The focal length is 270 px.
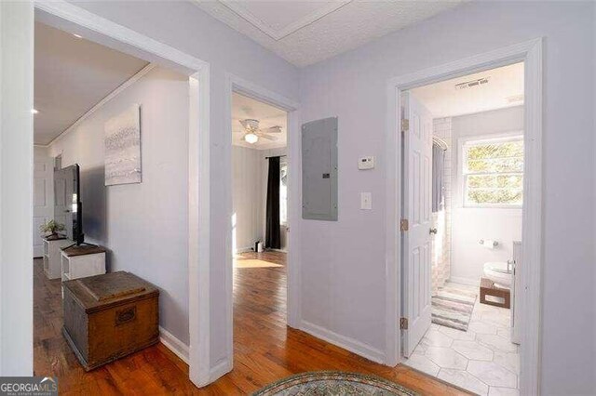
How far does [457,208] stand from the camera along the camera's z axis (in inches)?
158

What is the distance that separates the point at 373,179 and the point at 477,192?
2749 millimetres

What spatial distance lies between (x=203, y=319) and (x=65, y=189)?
3223mm

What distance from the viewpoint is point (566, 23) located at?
139 centimetres

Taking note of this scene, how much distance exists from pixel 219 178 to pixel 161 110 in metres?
0.98

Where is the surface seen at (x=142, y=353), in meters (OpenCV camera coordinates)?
(-1.26, 1.26, 2.14)

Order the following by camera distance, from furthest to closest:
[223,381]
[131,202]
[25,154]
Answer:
[131,202]
[223,381]
[25,154]

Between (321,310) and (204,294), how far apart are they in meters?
1.13

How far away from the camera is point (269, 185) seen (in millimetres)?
6453

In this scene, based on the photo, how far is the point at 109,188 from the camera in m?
3.19

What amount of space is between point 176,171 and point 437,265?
11.1ft

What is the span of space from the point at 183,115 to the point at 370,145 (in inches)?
58.7

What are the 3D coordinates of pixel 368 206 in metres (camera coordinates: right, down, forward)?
(0.56, 0.07, 2.13)

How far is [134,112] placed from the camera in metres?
2.60

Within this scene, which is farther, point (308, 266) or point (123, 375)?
point (308, 266)

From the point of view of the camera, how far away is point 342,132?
2285 mm

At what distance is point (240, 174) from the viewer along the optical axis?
6.31 metres

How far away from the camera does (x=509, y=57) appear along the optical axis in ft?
5.10

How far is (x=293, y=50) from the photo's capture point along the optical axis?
2252 millimetres

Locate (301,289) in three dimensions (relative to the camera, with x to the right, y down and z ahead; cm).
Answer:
(3, 89, 258)

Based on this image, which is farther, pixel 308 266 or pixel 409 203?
pixel 308 266

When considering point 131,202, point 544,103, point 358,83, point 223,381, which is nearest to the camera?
point 544,103

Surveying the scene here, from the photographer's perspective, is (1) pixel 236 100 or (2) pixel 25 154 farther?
(1) pixel 236 100
